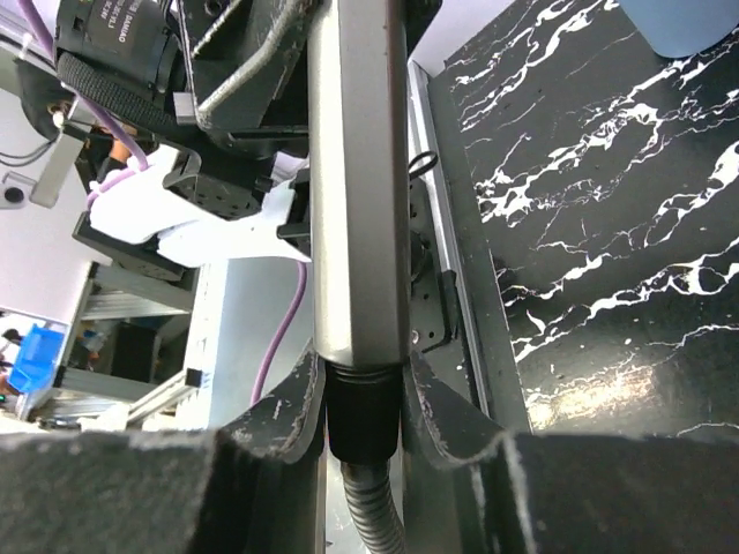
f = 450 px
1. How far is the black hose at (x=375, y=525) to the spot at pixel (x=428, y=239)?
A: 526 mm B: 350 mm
B
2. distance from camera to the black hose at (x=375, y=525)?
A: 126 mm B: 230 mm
A
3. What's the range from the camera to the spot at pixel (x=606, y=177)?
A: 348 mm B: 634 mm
A
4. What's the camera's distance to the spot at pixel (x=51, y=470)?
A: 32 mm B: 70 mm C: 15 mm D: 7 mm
A
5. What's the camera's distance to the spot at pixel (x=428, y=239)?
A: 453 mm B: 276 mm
A
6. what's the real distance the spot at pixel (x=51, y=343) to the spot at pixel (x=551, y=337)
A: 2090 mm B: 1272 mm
A
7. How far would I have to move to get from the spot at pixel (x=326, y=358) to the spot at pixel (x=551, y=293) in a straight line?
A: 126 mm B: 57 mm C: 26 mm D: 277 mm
D
